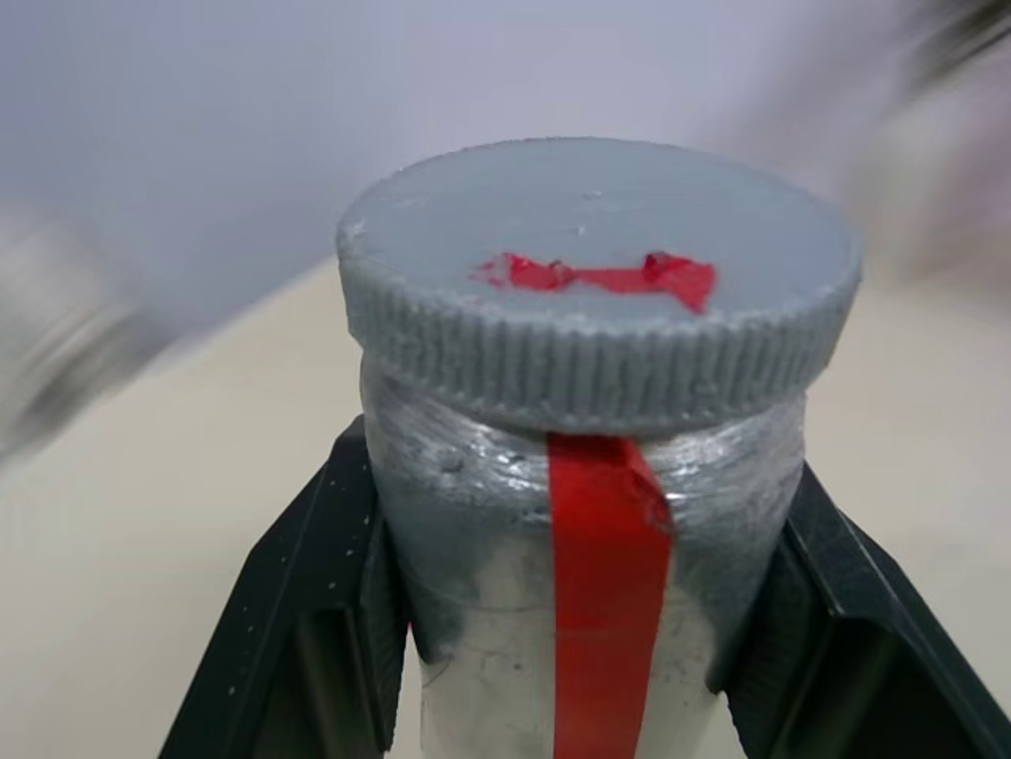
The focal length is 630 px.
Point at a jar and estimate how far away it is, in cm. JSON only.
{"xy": [476, 633], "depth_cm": 6.3}
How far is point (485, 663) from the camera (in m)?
0.065
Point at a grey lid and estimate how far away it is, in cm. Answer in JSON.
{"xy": [593, 206], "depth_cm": 6.5}
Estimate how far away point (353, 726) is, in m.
0.063
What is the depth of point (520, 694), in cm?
6.6
